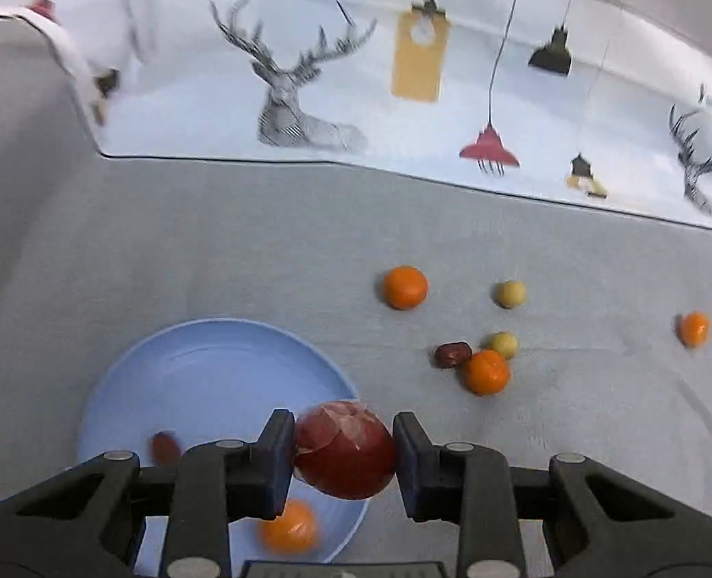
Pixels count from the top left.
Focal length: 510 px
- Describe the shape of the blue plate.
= The blue plate is round.
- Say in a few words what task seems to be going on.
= Moving fruit with a gripper
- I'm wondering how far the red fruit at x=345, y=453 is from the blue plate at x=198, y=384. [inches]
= 9.8
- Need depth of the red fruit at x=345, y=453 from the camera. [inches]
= 5.2
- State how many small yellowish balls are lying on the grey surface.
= There are two small yellowish balls on the grey surface.
